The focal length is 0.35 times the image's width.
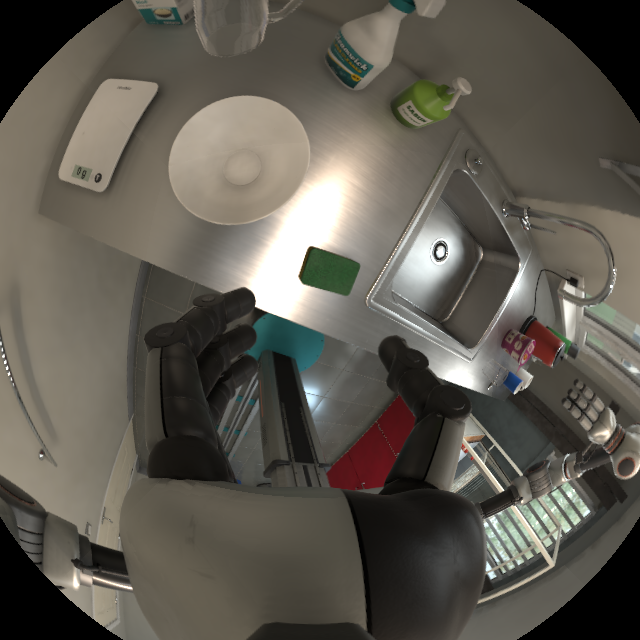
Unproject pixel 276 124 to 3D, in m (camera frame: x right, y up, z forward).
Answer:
(-0.061, 0.272, 0.228)

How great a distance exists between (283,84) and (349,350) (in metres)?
1.594

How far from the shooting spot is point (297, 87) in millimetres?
241

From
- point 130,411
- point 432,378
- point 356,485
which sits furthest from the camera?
point 356,485

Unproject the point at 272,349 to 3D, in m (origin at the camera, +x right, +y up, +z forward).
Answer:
(-0.260, -0.162, 1.215)

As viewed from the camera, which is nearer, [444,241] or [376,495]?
[376,495]

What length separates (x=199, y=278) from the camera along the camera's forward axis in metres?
0.354

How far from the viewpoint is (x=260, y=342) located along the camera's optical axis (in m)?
1.179

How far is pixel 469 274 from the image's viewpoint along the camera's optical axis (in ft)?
2.351

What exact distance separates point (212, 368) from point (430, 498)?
0.097 m

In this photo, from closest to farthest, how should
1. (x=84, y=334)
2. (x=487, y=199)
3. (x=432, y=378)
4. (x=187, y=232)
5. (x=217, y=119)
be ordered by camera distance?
(x=432, y=378), (x=217, y=119), (x=187, y=232), (x=487, y=199), (x=84, y=334)

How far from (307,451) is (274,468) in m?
0.141

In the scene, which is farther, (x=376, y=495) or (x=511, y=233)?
(x=511, y=233)

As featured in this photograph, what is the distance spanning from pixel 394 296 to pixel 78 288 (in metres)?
1.045

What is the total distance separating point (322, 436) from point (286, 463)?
1641 mm

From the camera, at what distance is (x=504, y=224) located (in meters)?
0.458

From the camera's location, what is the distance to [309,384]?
172.2 centimetres

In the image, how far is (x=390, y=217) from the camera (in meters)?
0.389

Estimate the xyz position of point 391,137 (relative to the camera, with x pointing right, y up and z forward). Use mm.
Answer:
(135, 346, 316)

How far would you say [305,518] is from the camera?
24mm

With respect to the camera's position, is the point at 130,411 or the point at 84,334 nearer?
the point at 84,334

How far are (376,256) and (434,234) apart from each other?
0.346 m

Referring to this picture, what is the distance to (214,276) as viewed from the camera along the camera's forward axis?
0.361 metres
